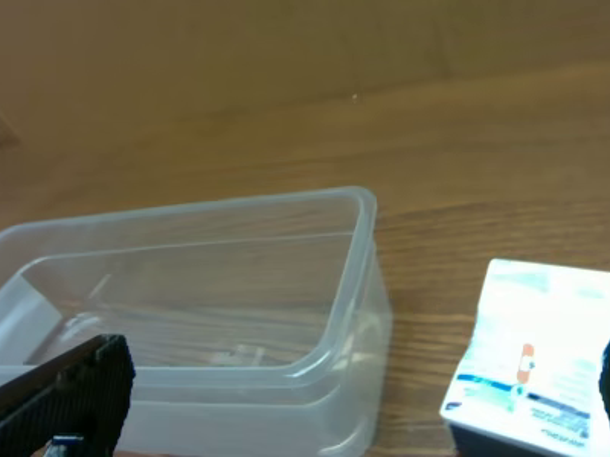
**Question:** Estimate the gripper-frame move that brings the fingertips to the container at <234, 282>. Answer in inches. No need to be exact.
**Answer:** The gripper should go 4in to the left, 6in down and 9in forward.

